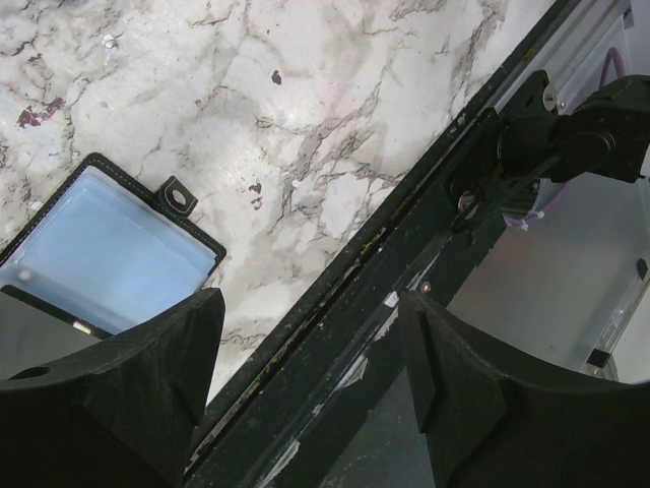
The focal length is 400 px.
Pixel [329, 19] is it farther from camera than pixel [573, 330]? no
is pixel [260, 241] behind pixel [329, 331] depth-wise no
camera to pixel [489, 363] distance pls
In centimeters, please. around 8.0 centimeters
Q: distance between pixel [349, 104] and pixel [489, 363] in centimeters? around 28.0 centimeters
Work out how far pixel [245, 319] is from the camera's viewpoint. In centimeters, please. around 30.6 centimeters
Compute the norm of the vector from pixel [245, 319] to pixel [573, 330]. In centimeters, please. around 56.7 centimeters
